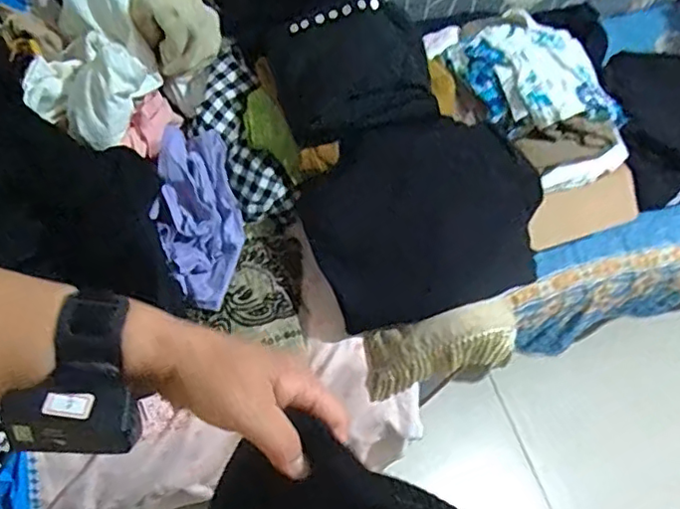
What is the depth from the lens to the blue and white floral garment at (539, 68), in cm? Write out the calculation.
Edges: (429, 47), (625, 119)
Physical size across the view ≈ 32.8 cm
Size in pixels = sqrt((625 - 429)^2 + (119 - 47)^2) = 209 px
Focal length ≈ 610 px
Depth = focal length * physical size / size in pixels = 610 * 32.8 / 209 = 95.7 cm
